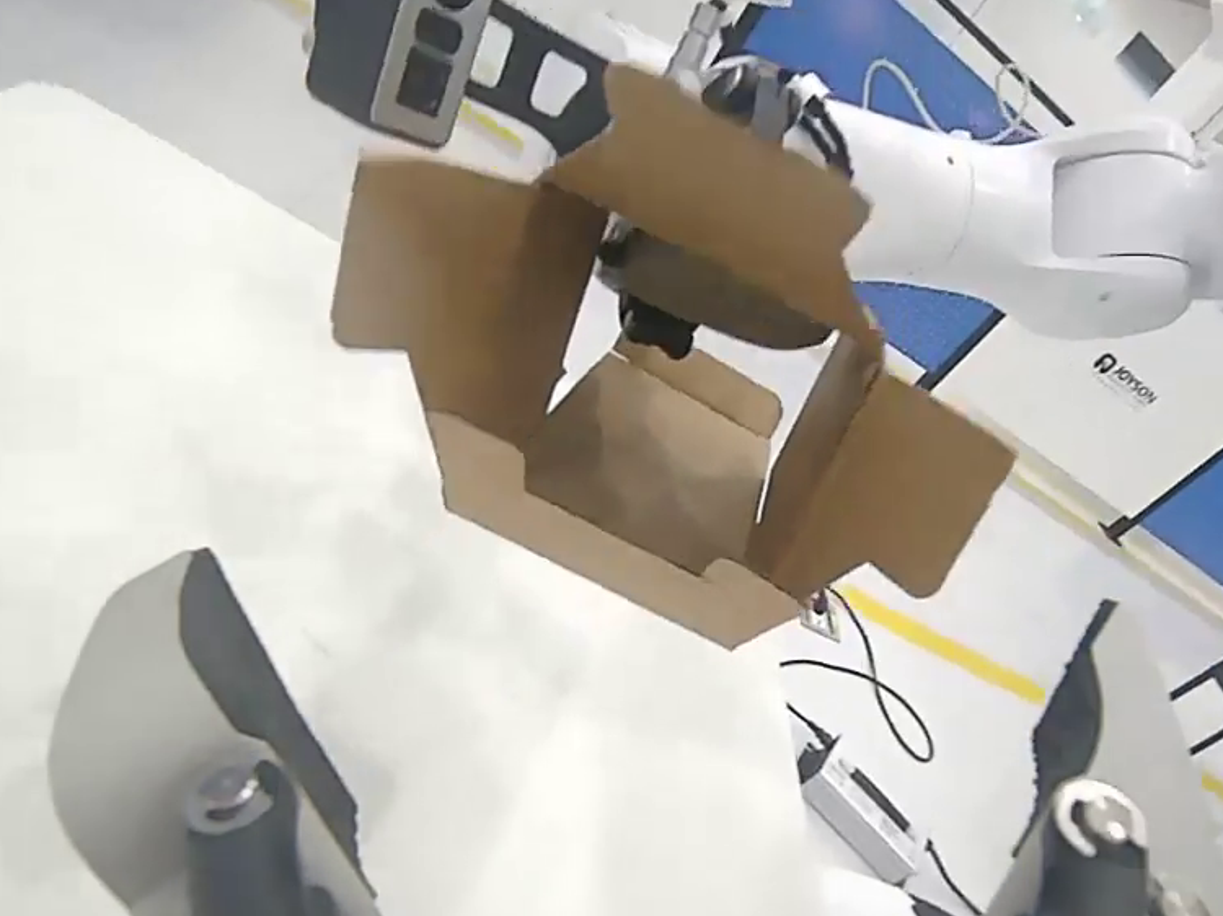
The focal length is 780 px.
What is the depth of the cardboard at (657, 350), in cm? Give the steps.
Physical size ≈ 12.8 cm
Endpoints: (356, 184), (976, 525)
Size in pixels = sqrt((976 - 356)^2 + (525 - 184)^2) = 708 px
Depth = focal length * physical size / size in pixels = 780 * 12.8 / 708 = 14.1 cm
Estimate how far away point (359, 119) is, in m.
0.216
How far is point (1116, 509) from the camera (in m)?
3.942
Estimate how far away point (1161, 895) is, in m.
0.075
